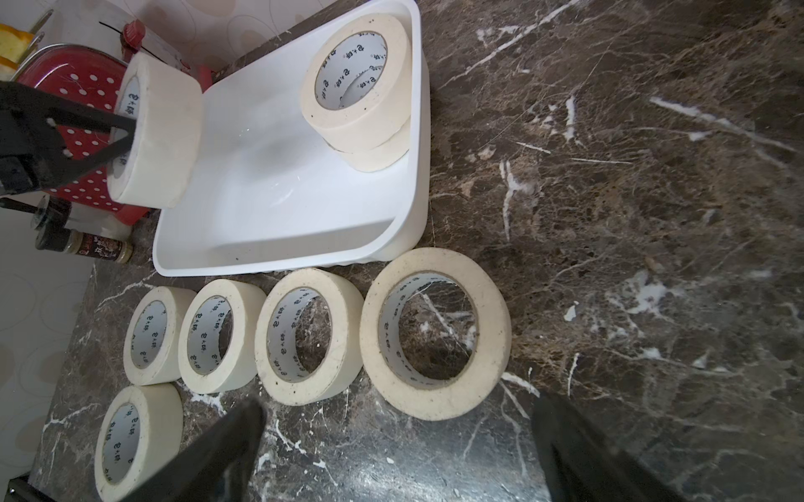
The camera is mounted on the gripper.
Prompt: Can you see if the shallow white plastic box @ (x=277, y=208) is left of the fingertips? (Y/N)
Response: Y

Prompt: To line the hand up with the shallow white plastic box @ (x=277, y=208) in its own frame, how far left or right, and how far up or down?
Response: 164 millimeters to the left / 32 millimeters down

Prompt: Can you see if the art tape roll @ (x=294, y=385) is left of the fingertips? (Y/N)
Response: Y

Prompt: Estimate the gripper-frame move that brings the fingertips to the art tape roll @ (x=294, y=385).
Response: 95 millimeters to the left / 124 millimeters down / 109 millimeters forward

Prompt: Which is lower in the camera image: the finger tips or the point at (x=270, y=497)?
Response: the point at (x=270, y=497)

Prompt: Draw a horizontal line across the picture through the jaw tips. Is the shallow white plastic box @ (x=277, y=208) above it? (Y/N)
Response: Y

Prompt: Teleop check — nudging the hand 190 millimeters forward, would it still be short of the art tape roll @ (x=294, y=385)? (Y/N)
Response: N

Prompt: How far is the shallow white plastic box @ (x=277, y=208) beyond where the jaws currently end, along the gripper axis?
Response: 289 millimeters

